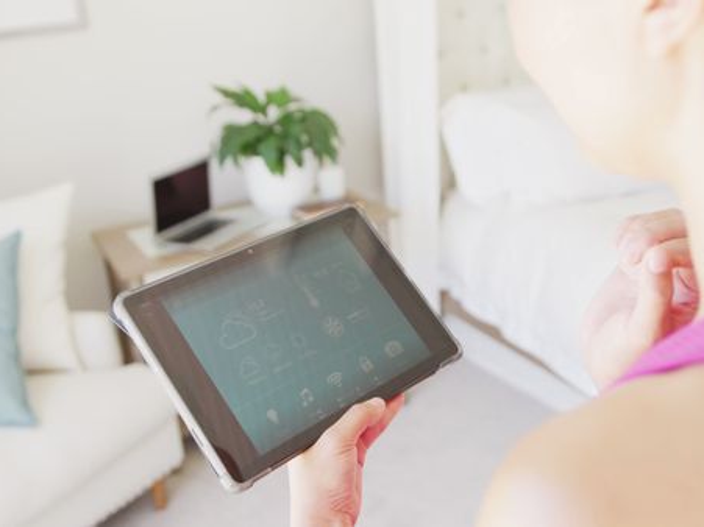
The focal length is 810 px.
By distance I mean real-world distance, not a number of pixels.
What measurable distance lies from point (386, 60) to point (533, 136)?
563 millimetres

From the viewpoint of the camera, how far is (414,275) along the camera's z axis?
271 cm

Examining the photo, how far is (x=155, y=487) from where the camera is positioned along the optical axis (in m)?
2.07

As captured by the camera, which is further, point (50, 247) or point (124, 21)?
point (124, 21)

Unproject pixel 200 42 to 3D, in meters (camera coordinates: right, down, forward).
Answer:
(-0.47, -0.69, 2.51)

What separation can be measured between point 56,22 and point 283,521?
1502mm

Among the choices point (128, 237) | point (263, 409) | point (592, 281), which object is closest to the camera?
point (263, 409)

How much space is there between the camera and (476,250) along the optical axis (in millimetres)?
2448

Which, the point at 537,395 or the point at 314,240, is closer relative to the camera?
the point at 314,240

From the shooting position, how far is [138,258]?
2155mm

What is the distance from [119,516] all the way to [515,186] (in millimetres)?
1423

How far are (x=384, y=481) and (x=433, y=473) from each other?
0.44 feet

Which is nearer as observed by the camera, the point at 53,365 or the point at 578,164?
the point at 53,365

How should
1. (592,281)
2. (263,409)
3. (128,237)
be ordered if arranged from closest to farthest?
(263,409) < (592,281) < (128,237)

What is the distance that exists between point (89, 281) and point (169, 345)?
1.88m

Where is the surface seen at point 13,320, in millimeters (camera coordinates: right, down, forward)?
(-770, 129, 1832)

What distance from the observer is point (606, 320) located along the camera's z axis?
0.77 meters

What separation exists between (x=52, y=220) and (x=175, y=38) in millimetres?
774

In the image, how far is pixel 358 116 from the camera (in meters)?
2.83

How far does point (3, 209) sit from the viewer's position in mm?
1967

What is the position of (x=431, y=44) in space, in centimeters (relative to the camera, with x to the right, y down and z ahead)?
(24, -66, 243)

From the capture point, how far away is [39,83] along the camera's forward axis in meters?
2.31

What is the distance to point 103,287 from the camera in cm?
256
